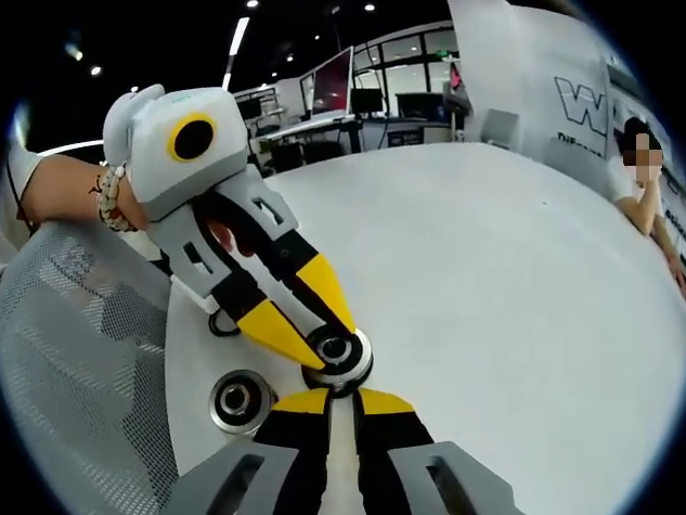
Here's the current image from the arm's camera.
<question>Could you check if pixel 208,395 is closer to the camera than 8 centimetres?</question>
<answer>No.</answer>
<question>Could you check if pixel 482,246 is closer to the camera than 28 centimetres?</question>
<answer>Yes.</answer>
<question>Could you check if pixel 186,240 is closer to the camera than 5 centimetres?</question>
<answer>No.</answer>
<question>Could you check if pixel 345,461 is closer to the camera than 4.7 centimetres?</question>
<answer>No.</answer>
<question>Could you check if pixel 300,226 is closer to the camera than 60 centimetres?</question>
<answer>Yes.</answer>
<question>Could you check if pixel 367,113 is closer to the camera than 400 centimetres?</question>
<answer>Yes.</answer>
